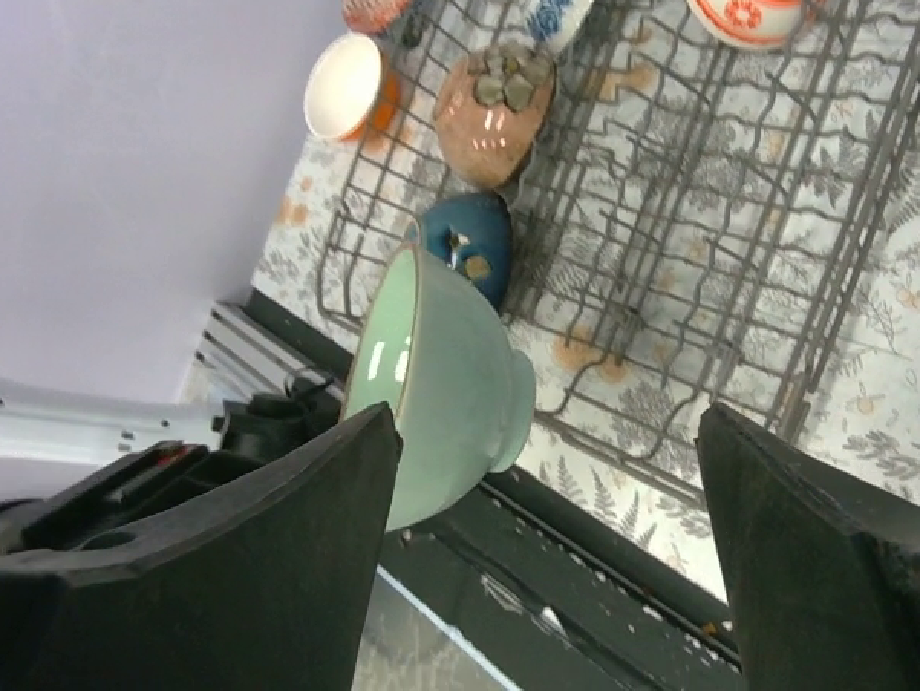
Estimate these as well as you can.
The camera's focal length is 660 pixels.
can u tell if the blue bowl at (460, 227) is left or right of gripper left
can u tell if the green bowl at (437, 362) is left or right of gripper left
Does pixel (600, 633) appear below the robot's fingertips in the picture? yes
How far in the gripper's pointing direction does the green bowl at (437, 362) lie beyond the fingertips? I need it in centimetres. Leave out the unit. 6
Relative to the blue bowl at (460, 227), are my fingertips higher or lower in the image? lower
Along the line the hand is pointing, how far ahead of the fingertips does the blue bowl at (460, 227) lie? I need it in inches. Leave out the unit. 12
